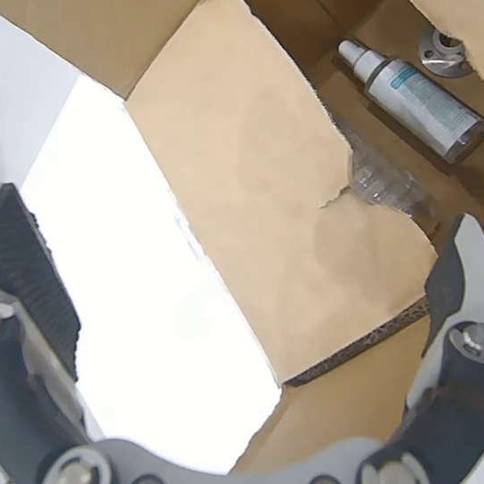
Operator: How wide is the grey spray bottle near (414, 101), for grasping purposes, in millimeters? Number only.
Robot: 40
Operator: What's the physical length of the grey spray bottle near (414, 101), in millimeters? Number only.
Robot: 143
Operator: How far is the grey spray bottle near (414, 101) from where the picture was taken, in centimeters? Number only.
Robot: 33.2
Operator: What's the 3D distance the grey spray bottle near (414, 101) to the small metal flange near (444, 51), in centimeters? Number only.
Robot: 5.3
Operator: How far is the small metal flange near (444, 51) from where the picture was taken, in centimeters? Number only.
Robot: 34.1
